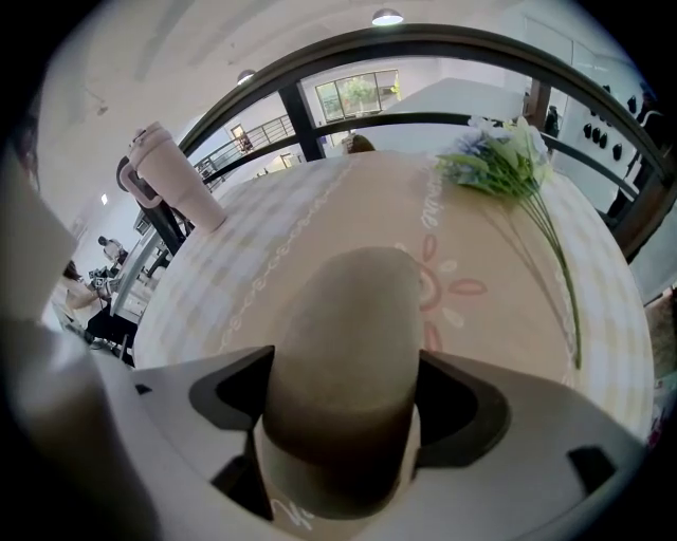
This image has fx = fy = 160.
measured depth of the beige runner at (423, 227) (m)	0.16
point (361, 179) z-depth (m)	0.25
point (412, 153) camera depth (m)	0.27
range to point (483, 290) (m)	0.11
